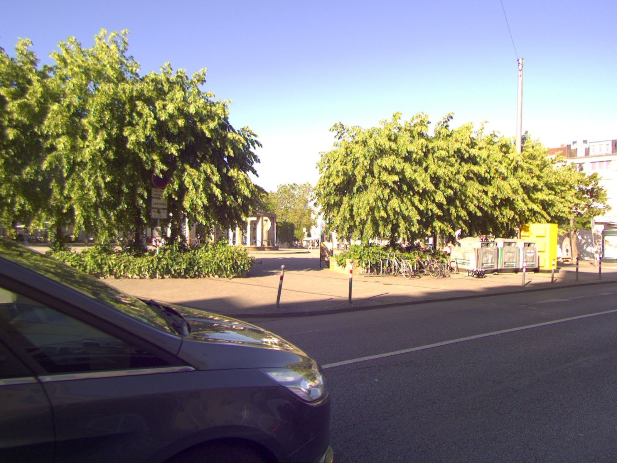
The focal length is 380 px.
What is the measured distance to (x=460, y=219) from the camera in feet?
62.9

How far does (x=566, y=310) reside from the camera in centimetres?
854

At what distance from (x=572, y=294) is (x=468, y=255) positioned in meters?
5.80

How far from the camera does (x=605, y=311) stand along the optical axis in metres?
8.41

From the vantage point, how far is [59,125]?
11.2 m

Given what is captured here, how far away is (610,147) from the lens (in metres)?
69.0

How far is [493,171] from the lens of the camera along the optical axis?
1866 centimetres

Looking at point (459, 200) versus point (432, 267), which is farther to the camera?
point (459, 200)

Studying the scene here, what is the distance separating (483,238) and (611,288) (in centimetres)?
521

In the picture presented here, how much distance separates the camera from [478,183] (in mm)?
18118

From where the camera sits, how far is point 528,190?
2045cm

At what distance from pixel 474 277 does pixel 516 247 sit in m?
5.03

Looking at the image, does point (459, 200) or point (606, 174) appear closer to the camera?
point (459, 200)

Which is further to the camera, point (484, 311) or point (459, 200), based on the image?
point (459, 200)

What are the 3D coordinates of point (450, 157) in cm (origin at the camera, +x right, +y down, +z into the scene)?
(621, -313, 1682)

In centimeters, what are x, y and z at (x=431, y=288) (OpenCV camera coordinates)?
(383, 172, 1189)

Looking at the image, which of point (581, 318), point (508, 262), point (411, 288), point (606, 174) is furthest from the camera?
point (606, 174)

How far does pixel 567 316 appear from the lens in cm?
776

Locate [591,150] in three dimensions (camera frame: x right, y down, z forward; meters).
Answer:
(51.14, -14.09, 69.96)

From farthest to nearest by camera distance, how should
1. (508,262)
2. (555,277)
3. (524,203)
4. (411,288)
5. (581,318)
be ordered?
(524,203)
(508,262)
(555,277)
(411,288)
(581,318)

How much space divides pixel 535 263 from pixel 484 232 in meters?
2.87

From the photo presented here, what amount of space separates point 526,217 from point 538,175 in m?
2.30

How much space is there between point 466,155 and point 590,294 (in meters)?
8.56
